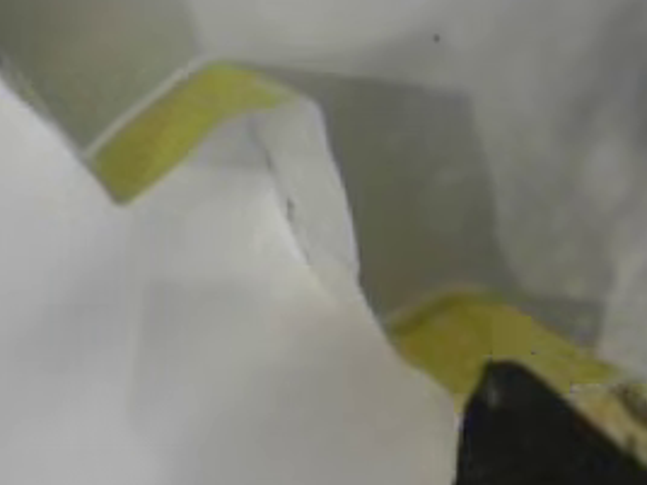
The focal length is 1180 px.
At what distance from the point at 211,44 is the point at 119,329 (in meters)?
0.041

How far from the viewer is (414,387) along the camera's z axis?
0.178 meters

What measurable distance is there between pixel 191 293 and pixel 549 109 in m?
0.058

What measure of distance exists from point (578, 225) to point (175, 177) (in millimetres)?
61

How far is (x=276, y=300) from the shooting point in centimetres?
16.9

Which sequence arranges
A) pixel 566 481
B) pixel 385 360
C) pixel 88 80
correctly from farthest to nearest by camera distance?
pixel 385 360 > pixel 88 80 > pixel 566 481

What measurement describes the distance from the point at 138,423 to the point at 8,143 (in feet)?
0.142

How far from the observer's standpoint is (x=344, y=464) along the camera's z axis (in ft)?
0.580

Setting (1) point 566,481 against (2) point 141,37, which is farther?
(2) point 141,37

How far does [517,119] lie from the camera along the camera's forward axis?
0.571ft

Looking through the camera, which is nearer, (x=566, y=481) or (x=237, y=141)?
(x=566, y=481)

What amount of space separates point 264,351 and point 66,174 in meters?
0.038

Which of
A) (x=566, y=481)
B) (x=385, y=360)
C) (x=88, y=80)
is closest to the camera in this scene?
(x=566, y=481)

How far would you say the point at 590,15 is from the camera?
0.174 metres

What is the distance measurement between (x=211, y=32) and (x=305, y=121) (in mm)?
18

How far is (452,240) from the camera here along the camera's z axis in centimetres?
17.5

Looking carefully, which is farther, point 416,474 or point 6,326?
point 416,474

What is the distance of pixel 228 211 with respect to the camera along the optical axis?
0.538ft

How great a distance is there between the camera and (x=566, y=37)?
0.570 feet

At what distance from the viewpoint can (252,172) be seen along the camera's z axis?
0.164 meters

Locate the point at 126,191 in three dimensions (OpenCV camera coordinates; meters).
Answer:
(-0.026, -0.007, 0.158)

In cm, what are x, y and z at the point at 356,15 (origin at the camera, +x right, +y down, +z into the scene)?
(0.5, -3.1, 16.4)

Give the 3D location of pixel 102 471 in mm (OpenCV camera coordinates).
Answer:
(-31, 32, 166)
